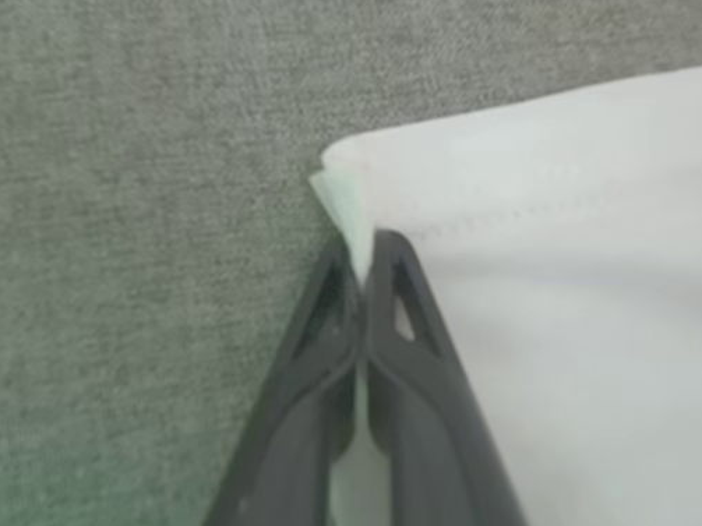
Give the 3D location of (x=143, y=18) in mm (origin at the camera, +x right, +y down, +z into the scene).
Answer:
(-30, -35, 98)

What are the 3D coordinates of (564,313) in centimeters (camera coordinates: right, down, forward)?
(3.2, 0.7, 10.2)

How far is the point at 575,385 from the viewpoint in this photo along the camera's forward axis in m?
0.101

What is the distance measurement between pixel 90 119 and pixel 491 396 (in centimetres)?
6.9

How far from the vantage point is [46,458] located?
0.292 feet

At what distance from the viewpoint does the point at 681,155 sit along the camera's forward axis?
0.109 metres

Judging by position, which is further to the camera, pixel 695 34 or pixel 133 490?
pixel 695 34

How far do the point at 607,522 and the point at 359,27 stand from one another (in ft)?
0.267

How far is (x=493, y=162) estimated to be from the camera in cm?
10.4

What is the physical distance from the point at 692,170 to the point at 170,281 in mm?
83

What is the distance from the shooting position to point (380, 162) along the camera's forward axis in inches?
3.98

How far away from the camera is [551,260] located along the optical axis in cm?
10.3

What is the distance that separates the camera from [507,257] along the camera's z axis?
4.04 inches

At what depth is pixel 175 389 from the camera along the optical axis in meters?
0.092

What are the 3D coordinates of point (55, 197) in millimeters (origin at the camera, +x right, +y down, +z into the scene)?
(-40, -9, 93)

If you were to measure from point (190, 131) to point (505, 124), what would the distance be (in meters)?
0.048

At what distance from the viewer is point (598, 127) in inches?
4.24

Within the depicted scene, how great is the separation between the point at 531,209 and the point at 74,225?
0.066 metres

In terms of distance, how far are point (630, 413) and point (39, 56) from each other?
10.0 cm
